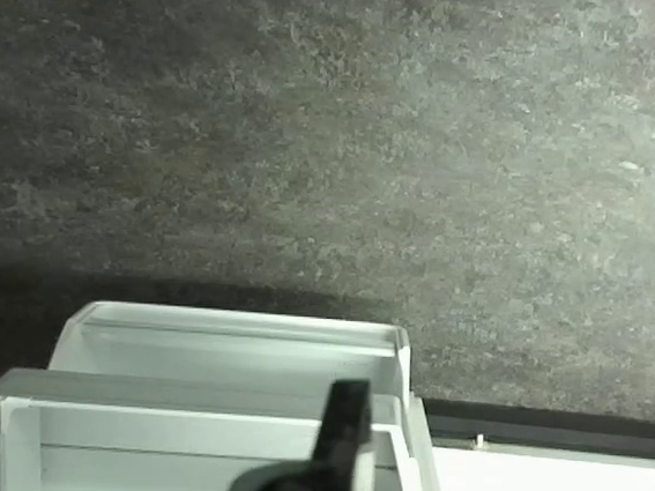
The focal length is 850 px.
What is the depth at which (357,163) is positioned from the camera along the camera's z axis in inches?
53.00

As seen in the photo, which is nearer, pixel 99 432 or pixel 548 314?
pixel 99 432

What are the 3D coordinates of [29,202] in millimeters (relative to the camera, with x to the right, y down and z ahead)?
(-465, -65, 1415)

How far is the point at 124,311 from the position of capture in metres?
1.226

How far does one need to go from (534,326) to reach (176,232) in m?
0.602

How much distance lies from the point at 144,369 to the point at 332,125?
466 mm

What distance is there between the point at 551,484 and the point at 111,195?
83.0 centimetres

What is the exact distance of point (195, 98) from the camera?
4.436ft

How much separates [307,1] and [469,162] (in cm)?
34.1

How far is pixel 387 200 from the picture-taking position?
1.354 m

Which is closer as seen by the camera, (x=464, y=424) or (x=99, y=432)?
(x=99, y=432)

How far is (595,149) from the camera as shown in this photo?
130.5 centimetres

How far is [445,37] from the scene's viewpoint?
1.291m

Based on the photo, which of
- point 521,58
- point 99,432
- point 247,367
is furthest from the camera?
point 521,58

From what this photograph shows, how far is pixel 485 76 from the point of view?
4.257ft

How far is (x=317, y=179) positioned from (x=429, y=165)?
17.8 cm

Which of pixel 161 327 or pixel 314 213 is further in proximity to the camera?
pixel 314 213

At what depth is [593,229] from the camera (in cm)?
133.3

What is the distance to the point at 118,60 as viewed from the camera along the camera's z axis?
53.22 inches

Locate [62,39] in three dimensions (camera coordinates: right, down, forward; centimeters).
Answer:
(-39.0, -30.6, 135.3)

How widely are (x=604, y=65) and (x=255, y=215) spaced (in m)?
0.592

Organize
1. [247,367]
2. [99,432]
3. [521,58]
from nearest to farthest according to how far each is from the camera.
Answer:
[99,432], [247,367], [521,58]

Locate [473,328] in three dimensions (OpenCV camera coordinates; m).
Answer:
(0.242, 0.138, 1.386)
